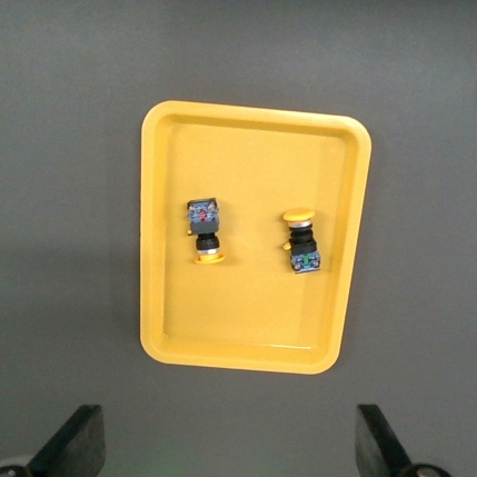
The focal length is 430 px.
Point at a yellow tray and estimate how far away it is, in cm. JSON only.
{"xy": [240, 311], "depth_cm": 58.7}
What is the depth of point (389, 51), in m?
0.489
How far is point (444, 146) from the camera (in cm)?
51.9
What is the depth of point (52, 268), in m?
0.573
